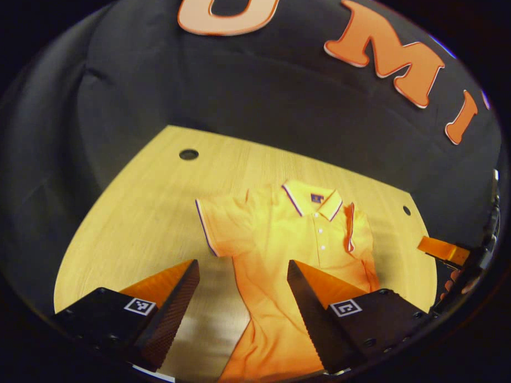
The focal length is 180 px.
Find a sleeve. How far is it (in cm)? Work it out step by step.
Pixel: (225, 210)
Opposite edges: (202, 228), (252, 222)
Size in the image = √((252 - 202)² + (228 - 222)²) = 50 px
Physical size ≈ 10.2 cm
Distance = focal length × physical size / size in the image = 180 × 10.2 / 50 = 36.7 cm
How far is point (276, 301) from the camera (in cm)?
24.0
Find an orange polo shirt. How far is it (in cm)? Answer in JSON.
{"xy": [284, 224], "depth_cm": 35.8}
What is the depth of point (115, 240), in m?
0.263
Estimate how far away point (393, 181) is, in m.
0.560
